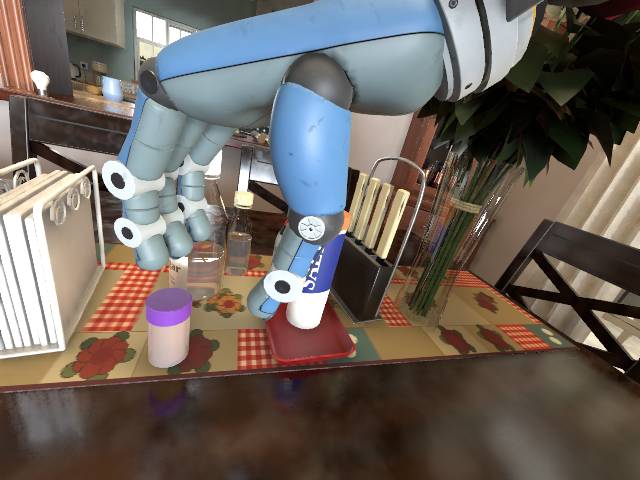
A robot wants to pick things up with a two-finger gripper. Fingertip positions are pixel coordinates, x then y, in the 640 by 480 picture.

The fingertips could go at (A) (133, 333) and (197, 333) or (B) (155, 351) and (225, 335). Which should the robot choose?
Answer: A

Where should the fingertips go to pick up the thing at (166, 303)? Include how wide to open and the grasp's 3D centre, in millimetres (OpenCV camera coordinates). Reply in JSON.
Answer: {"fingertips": [[132, 328], [201, 319]], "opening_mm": 61, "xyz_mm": [-154, 85, 262]}

